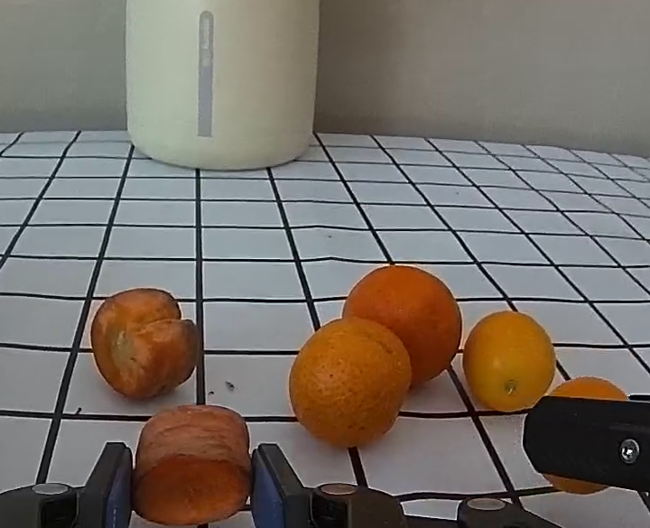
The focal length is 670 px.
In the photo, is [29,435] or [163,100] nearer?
[29,435]

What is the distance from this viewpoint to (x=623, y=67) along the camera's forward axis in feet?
1.949

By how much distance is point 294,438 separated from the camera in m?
0.209

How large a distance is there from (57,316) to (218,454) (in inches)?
6.04

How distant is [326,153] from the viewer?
492 mm

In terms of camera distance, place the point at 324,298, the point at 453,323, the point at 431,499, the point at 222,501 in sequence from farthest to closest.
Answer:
1. the point at 324,298
2. the point at 453,323
3. the point at 431,499
4. the point at 222,501

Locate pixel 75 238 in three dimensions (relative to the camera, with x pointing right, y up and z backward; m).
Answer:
(-0.125, 0.013, -0.324)

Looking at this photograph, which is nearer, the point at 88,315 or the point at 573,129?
the point at 88,315

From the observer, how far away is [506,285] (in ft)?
1.063

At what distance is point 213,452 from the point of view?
5.19 inches

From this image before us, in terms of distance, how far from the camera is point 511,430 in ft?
0.730

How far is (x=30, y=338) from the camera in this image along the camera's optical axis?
240 mm

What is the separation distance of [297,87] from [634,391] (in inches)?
11.53

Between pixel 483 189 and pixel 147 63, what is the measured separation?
0.238m

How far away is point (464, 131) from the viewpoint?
0.594m

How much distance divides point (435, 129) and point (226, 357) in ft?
1.311

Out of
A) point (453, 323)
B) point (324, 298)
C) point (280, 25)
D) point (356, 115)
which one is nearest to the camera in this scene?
point (453, 323)

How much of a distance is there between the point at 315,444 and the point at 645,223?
33.6cm

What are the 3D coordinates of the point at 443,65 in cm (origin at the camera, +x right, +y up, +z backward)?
(10.8, 17.2, -56.7)

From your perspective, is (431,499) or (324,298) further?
(324,298)

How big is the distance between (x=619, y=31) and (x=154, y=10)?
1.437 ft

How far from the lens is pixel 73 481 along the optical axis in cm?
17.7

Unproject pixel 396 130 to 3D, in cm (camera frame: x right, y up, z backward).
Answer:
(6.5, 11.6, -58.3)
